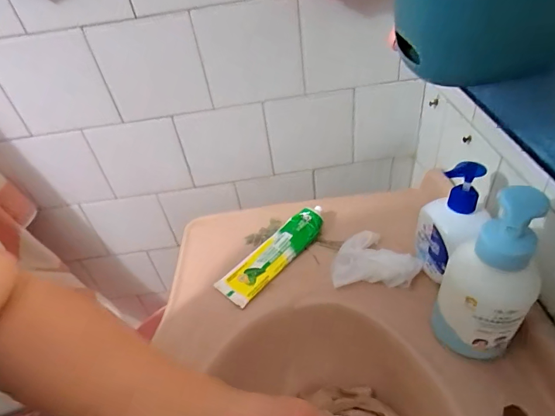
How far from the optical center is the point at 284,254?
53.3 centimetres

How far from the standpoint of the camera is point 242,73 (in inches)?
22.67

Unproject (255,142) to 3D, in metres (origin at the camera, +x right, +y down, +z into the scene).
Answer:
(-0.038, -0.116, 0.671)

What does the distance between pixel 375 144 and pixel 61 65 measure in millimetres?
526

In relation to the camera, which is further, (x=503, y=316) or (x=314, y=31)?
(x=314, y=31)

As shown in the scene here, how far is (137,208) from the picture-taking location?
0.73 meters

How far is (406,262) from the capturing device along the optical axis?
49.7cm

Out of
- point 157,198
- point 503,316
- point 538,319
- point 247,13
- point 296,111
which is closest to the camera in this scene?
point 503,316

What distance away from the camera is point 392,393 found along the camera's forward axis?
0.45 m

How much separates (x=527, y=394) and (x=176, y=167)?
592 mm

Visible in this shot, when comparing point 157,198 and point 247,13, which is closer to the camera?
point 247,13

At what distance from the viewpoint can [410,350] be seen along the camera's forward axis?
17.37 inches

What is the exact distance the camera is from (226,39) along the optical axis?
1.759 feet

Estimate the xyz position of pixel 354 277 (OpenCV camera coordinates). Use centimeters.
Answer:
(10.3, 9.3, 50.4)

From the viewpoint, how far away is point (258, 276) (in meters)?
0.51

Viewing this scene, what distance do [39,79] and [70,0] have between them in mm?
136

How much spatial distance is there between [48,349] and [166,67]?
0.41m

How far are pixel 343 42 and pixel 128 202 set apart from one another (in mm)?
475

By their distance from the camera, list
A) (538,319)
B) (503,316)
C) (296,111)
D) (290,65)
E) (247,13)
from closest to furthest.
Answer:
(503,316), (538,319), (247,13), (290,65), (296,111)

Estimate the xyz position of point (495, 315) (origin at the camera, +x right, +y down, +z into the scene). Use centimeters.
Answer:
(20.5, 10.1, 35.6)

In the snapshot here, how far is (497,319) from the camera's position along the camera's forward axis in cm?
35.8

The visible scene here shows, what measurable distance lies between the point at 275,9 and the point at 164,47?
16.3 centimetres

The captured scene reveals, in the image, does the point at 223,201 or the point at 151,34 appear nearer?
the point at 151,34
